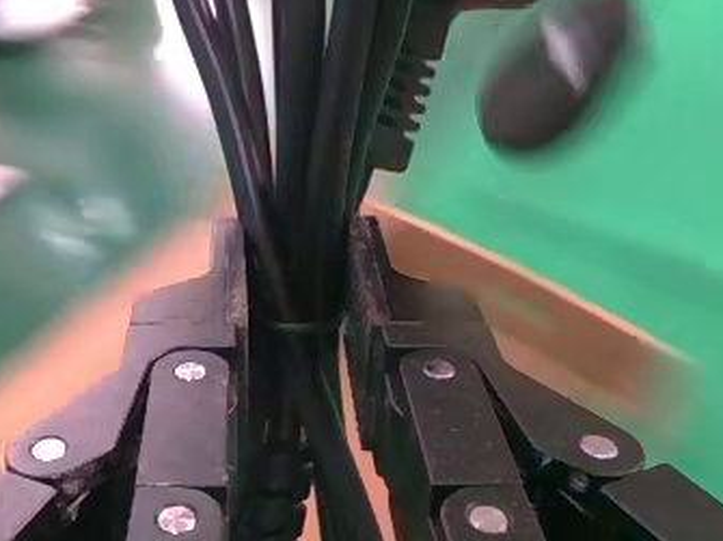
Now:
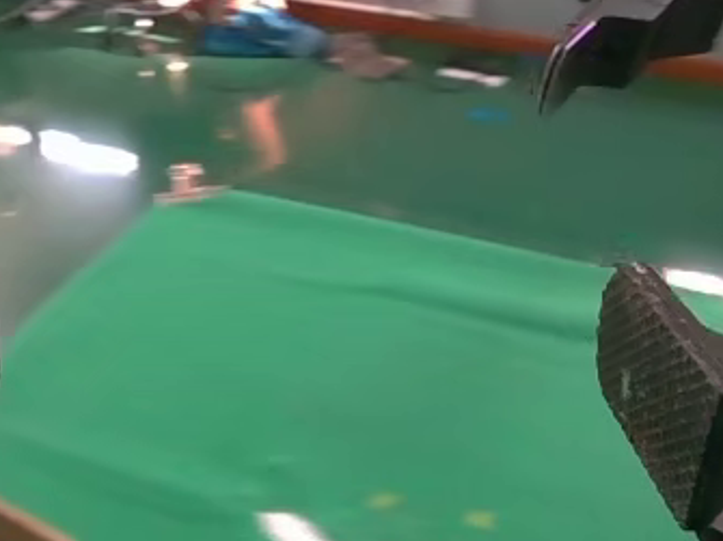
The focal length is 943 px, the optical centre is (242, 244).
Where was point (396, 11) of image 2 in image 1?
out of view
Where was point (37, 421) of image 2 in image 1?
[559, 190]
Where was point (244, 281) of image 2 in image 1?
out of view
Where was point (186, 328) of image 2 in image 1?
out of view
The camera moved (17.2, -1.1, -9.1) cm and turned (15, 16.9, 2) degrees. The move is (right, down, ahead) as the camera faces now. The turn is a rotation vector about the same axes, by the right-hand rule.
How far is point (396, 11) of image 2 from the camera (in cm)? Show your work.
Match in image 1: out of view, so can't triangulate
Depth by eye ≈ 364.9 cm
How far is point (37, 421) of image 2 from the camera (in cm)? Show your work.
Match in image 1: (559, 190)
Lens distortion: small
Without the rotation = (559, 190) rotated by (-15, -16.9, -2) degrees = (273, 432)
Disparity in x = 273 - 37 = 236 px
Pixels from centre = 273 - 242 = 31 px
Depth = (focal length * move right - pixels from centre * move ahead) / disparity = (943 * 17.2 - 31 * (-9.1)) / 236 = (16219.6 - (-282.1)) / 236 = 16501.7 / 236 = 69.9 cm
